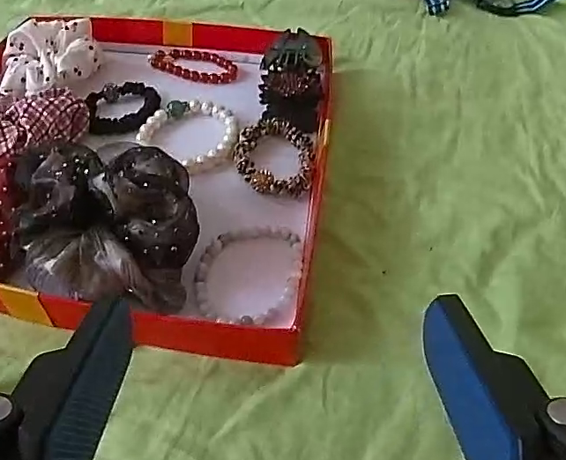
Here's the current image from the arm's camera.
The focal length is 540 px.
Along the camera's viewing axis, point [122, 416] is nine inches out.
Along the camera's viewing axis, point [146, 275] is nine inches out.
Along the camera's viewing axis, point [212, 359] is nine inches out.
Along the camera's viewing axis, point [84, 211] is ten inches out.
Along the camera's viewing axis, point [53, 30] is fifteen inches out.
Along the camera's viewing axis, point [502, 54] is seventeen inches out.
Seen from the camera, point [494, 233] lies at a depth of twelve inches.
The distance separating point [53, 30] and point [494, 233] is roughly fourteen inches.
